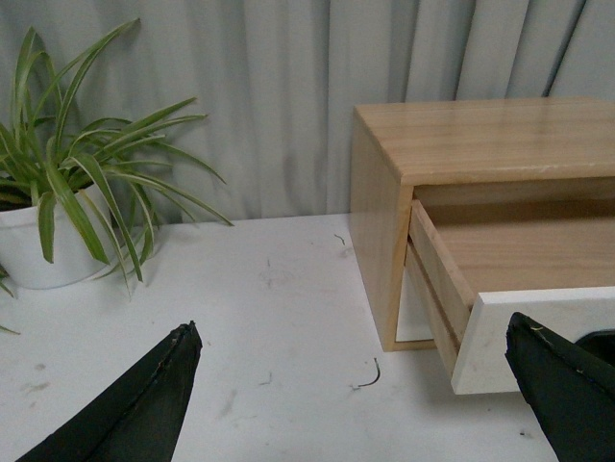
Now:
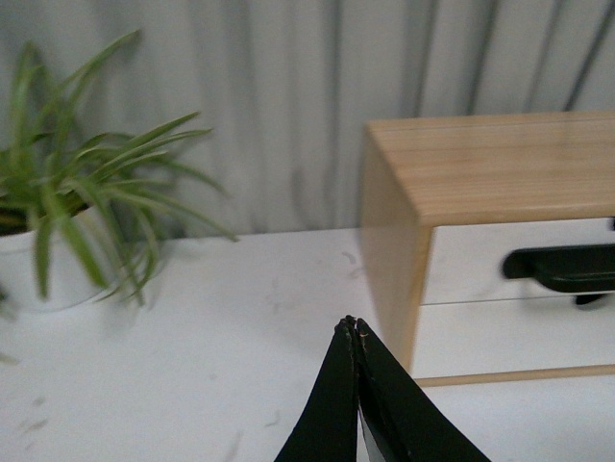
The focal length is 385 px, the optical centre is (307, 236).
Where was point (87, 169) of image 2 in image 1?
[88, 151]
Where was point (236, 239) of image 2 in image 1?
[231, 224]
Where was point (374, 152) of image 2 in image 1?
[361, 132]
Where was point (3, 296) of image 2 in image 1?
[5, 274]
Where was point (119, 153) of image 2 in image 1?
[119, 136]
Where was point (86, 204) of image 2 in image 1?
[87, 183]
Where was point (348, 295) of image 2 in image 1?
[338, 273]
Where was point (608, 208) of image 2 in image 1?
[574, 169]
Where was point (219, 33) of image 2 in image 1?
[215, 21]
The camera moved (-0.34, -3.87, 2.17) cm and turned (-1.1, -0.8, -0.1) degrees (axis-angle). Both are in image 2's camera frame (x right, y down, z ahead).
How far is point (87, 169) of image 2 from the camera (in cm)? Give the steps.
Match in image 1: (88, 151)
Lens distortion: small
With the camera's turn undone = (88, 151) rotated by (1.1, 0.8, 0.1) degrees = (94, 144)
Shift in y = 144 - 169 = -25 px
Pixels from centre = 144 - 236 = -92 px
Depth = (focal length * move down - pixels from centre * move ahead) / shift = (385 * (-3.87) - (-92) * 2.17) / (-25) = (-1489.95 - (-199.64)) / (-25) = -1290.31 / (-25) = 51.6 cm
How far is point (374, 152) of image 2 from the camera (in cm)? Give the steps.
Match in image 1: (361, 132)
Lens distortion: small
With the camera's turn undone = (361, 132) rotated by (1.1, 0.8, 0.1) degrees = (367, 124)
Shift in y = 124 - 152 = -28 px
Pixels from centre = 124 - 236 = -112 px
Depth = (focal length * move down - pixels from centre * move ahead) / shift = (385 * (-3.87) - (-112) * 2.17) / (-28) = (-1489.95 - (-243.04)) / (-28) = -1246.91 / (-28) = 44.5 cm
